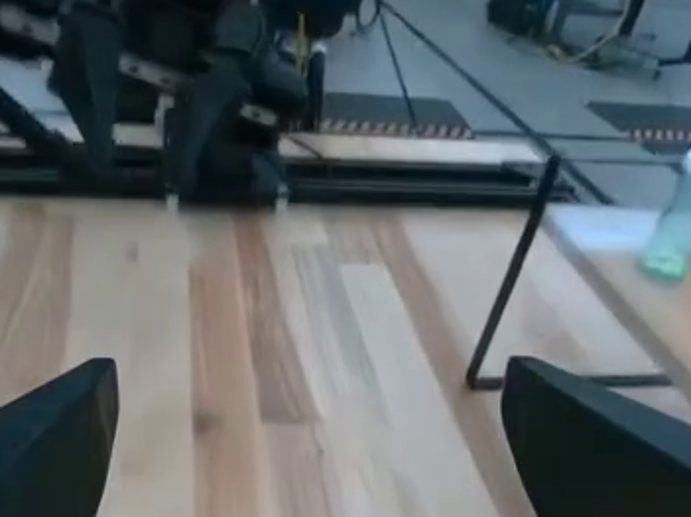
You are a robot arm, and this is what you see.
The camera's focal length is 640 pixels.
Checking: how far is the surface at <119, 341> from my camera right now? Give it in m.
0.45 m.
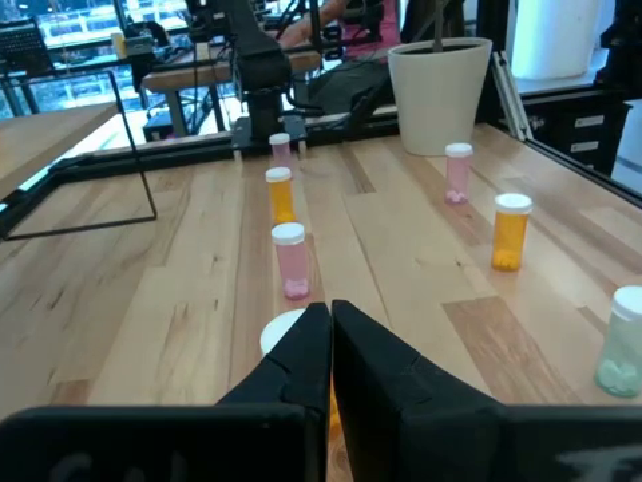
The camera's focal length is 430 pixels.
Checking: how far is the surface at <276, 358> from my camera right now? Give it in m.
0.07 m.
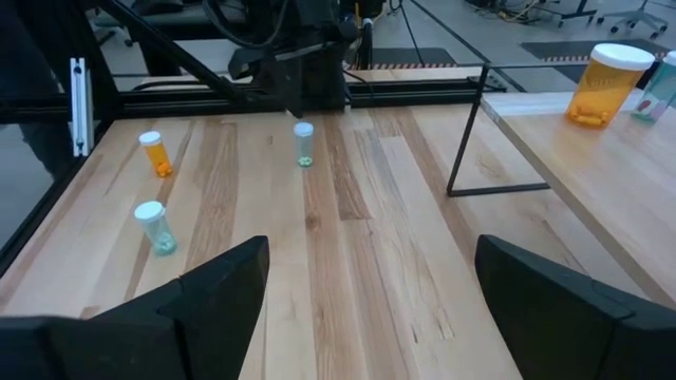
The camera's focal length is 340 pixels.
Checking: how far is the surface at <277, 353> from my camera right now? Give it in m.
0.30 m.
